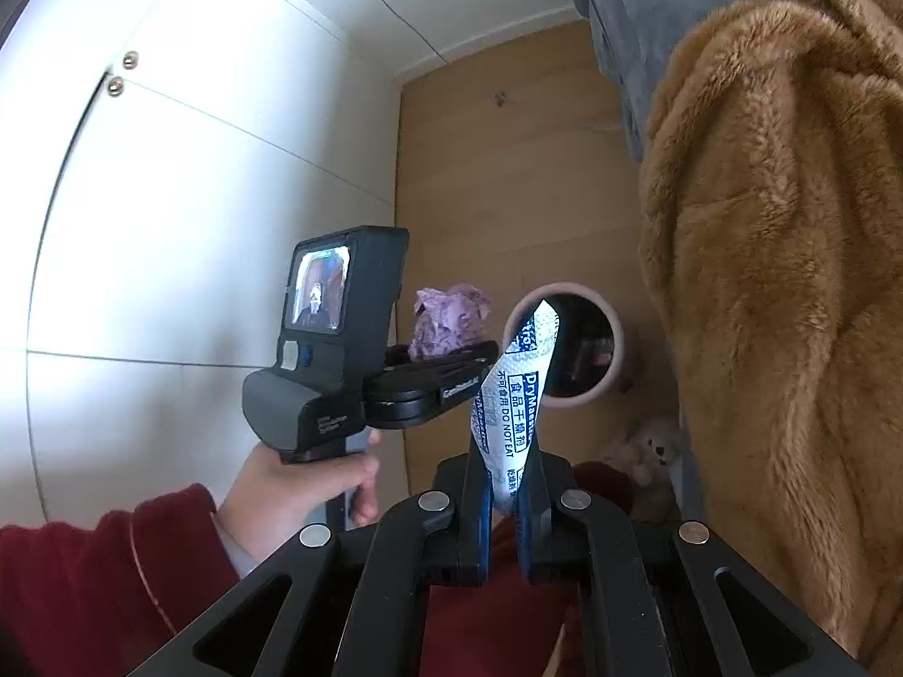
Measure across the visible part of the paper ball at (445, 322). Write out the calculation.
Physical size ≈ 5.1 cm
Endpoints: (415, 318), (484, 328)
Apparent size = √((484 - 415)² + (328 - 318)²) = 70 px
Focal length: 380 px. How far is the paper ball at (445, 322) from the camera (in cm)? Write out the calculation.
Depth = focal length · physical size / apparent size = 380 · 5.1 / 70 = 27.7 cm
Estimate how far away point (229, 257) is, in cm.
53.7
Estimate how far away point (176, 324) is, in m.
0.442
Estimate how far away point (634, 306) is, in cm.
71.0
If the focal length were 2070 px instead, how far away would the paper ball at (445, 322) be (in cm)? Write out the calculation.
Depth = focal length · physical size / apparent size = 2070 · 5.1 / 70 = 150.8 cm
